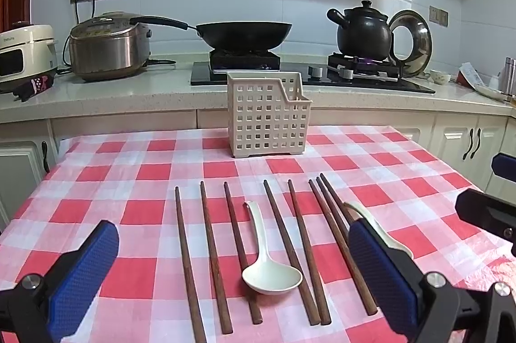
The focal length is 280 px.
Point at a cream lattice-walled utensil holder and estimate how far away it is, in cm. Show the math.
Pixel: (268, 107)
Opposite edges: (228, 114), (309, 113)
Apparent span = √((309 − 228)² + (114 − 113)²) = 81 px
Actual span ≈ 14.9 cm
Depth = focal length × actual span ÷ apparent span = 280 × 14.9 ÷ 81 = 51.5 cm
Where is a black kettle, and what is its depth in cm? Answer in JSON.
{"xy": [363, 32], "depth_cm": 82.6}
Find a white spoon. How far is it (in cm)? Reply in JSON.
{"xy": [271, 278], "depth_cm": 24.7}
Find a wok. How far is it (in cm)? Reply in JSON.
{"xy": [233, 37], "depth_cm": 77.2}
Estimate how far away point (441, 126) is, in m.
0.750
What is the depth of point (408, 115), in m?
0.708
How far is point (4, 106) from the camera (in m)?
0.562
